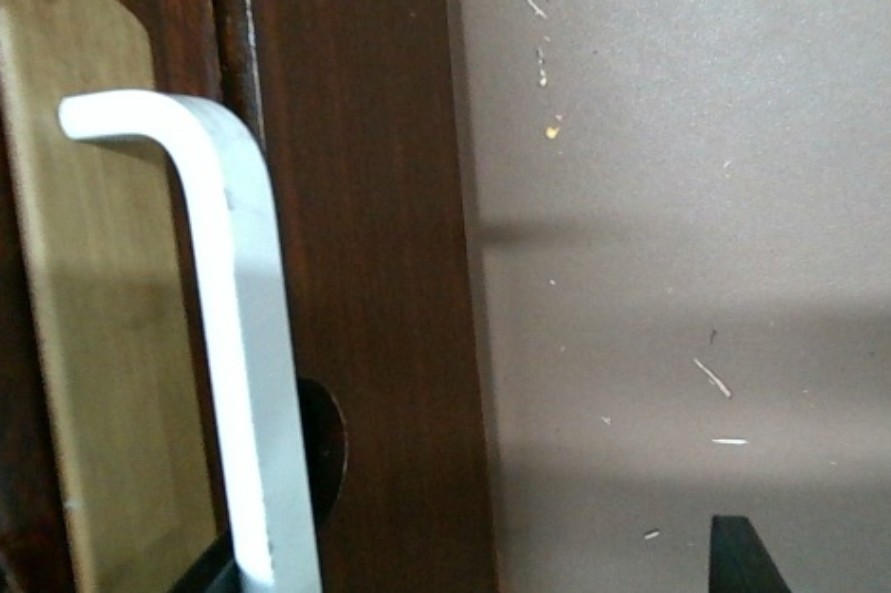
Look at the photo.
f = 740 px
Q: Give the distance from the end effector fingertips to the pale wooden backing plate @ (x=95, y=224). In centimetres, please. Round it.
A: 10 cm
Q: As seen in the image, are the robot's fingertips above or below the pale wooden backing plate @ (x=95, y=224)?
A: Below
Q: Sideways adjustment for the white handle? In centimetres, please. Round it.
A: Left 4 cm
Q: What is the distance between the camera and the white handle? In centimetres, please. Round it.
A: 12 cm
